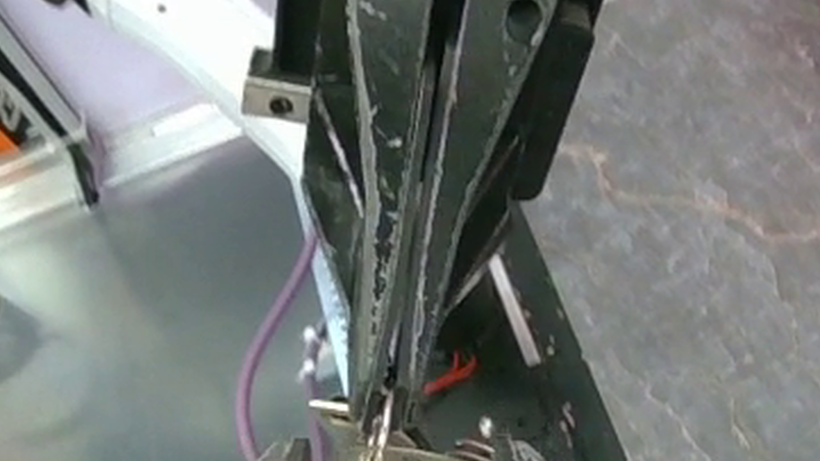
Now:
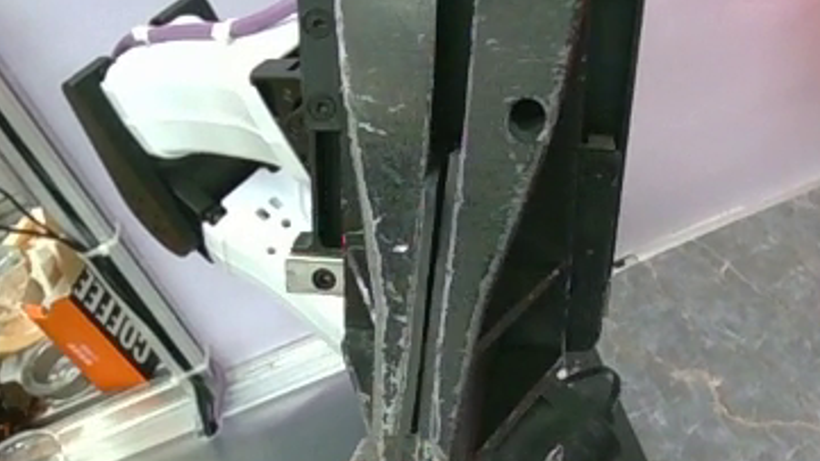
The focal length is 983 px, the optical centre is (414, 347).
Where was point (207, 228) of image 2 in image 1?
out of view
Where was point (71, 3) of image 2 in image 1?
out of view
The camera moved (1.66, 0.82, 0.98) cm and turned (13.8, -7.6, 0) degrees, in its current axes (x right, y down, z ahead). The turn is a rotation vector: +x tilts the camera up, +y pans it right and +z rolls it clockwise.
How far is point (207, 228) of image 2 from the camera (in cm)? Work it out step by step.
Same point in image 1: out of view, so can't triangulate
Estimated depth ≈ 54.9 cm
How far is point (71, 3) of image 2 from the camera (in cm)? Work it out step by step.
Same point in image 1: out of view, so can't triangulate
Estimated depth ≈ 65.6 cm
